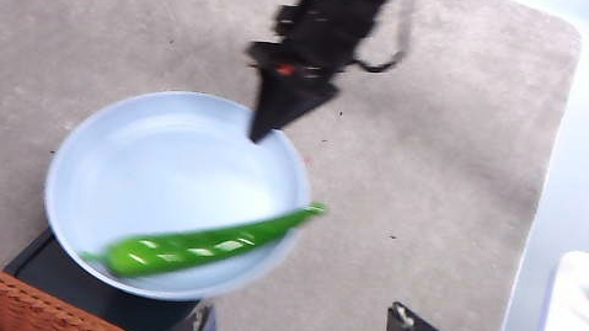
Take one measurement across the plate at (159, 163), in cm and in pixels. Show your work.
Real size: about 20.9 cm
Opposite edges: (46, 196), (309, 196)
Size in pixels = 309 - 46 = 263 px
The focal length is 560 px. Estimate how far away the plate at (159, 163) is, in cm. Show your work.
Distance = focal length * real size / size in pixels = 560 * 20.9 / 263 = 44.5 cm
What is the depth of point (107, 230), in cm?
44.7
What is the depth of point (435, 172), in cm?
63.7
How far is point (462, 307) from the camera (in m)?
0.54
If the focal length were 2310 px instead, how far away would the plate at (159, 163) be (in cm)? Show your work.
Distance = focal length * real size / size in pixels = 2310 * 20.9 / 263 = 183.6 cm
